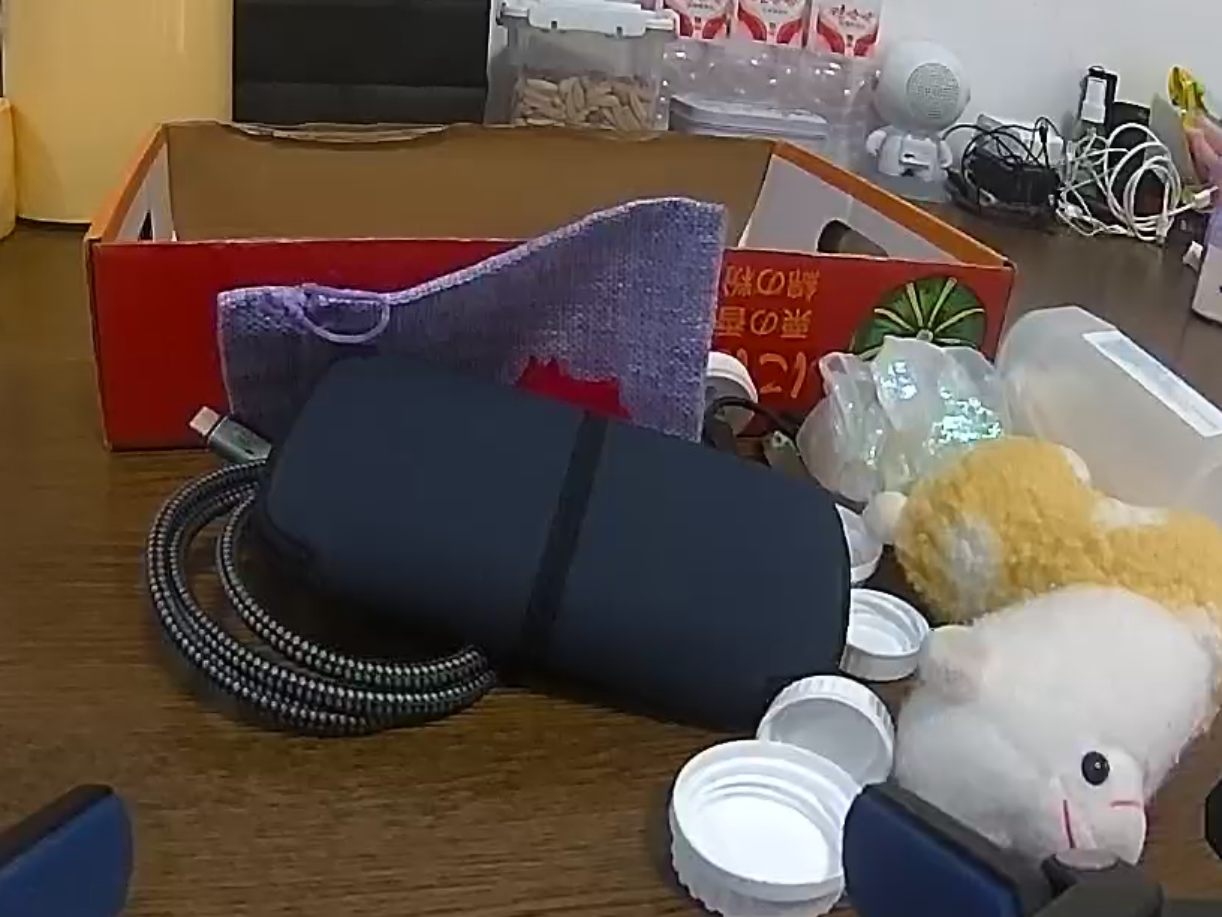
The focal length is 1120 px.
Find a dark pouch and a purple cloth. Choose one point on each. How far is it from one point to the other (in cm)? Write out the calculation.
Dark pouch: pixel (650, 568), depth ~ 25.3 cm
Purple cloth: pixel (601, 312), depth ~ 32.2 cm
Difference in the image plane ~ 7.1 cm
Depth difference = 32.2 - 25.3 = 6.9 cm
Total distance = sqrt(difference in the image plane**2 + depth difference**2) = sqrt(7.1**2 + 6.9**2) = 9.9 cm
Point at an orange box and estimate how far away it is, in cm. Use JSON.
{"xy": [834, 264], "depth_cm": 37.0}
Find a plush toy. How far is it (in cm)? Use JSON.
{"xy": [1092, 643], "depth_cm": 21.3}
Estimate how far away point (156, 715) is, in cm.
25.1
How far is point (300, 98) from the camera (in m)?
0.725
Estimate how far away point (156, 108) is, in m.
0.592
